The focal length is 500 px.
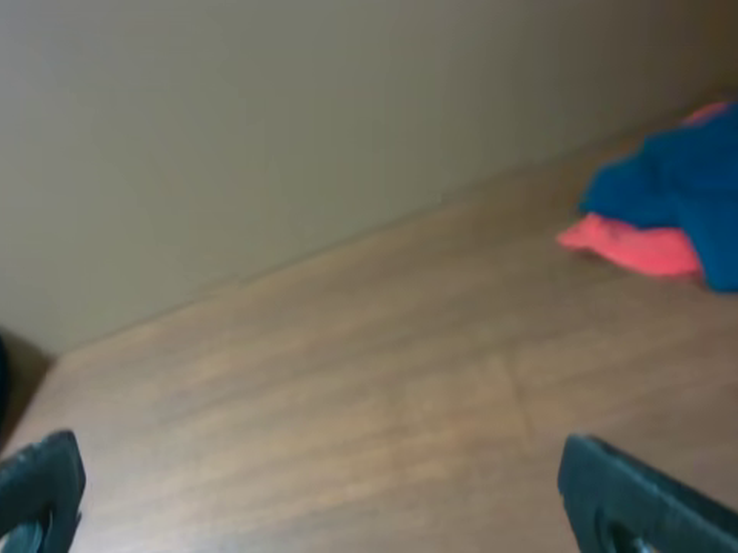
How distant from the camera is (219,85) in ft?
1.798

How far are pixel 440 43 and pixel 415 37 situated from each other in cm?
2.9

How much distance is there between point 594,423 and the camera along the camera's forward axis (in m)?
0.378

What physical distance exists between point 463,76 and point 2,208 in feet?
1.941

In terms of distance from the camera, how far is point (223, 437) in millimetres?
497

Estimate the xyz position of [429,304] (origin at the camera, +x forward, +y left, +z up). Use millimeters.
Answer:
(543, -64, -31)

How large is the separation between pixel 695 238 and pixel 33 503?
1.674ft

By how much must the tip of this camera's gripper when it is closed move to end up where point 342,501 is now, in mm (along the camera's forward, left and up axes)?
(302, 15, -145)

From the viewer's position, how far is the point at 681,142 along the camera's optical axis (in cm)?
51.0

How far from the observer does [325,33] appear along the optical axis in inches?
21.02

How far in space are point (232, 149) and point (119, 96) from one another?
137 mm

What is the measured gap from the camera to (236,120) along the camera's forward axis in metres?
0.574

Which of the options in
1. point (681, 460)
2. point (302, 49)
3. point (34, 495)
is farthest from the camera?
point (302, 49)

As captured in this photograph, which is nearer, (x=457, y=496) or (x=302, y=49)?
(x=457, y=496)

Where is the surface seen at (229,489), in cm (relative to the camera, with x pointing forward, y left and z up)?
(44.3, 12.7, -19.3)

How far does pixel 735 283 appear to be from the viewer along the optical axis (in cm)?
41.6

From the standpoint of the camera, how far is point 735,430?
342mm

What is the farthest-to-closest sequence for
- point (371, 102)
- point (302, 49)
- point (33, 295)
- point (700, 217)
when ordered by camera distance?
point (33, 295), point (371, 102), point (302, 49), point (700, 217)

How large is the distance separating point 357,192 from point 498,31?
0.246 m

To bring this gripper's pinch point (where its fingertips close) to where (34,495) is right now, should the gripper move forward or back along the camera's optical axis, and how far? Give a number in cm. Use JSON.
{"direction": "back", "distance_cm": 2.0}

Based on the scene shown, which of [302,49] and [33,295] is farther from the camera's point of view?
[33,295]

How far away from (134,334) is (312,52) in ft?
1.565

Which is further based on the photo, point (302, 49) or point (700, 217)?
point (302, 49)

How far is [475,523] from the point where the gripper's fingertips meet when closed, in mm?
301

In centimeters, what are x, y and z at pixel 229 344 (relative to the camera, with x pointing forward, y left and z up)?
(61.7, 17.6, -8.6)

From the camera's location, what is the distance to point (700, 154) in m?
0.488

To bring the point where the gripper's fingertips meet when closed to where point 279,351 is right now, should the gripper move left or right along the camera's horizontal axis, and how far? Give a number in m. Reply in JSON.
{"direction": "left", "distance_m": 0.097}
